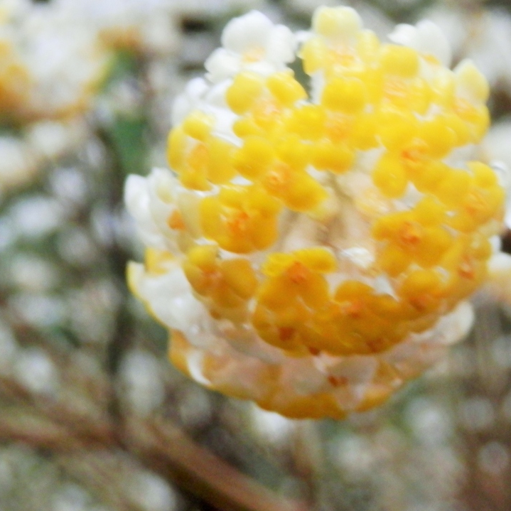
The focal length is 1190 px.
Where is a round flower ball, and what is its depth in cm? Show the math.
Pixel: (318, 214)
Endpoints: (249, 396), (406, 25)
Apparent span = sqrt((406 - 249)^2 + (396 - 25)^2) = 403 px
True span: about 4.6 cm
Depth = focal length * true span / apparent span = 1190 * 4.6 / 403 = 13.6 cm
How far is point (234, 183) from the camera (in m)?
0.135
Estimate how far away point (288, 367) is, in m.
0.140
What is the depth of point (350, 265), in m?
0.137
